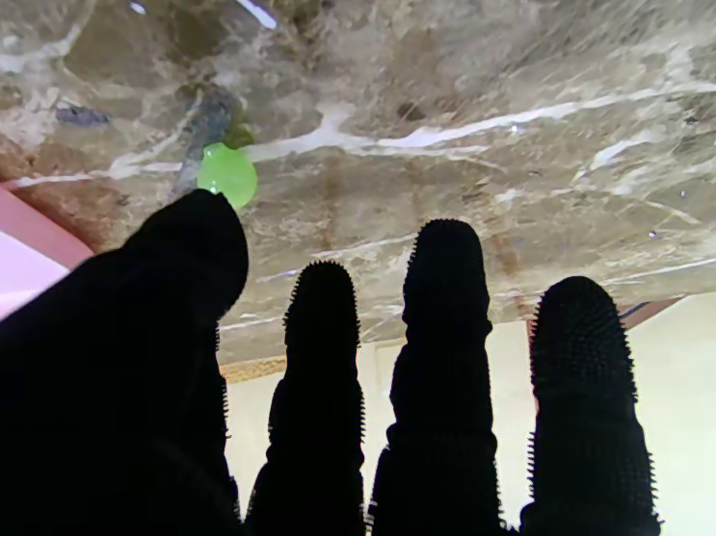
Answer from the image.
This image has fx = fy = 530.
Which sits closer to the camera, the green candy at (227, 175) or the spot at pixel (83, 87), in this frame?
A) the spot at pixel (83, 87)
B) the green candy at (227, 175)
A)
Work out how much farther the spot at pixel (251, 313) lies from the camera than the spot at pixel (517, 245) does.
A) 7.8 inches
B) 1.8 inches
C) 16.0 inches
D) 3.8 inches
B)
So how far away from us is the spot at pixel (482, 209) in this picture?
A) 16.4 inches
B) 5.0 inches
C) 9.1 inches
C)
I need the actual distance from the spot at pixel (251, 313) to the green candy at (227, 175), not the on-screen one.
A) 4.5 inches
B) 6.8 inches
B)
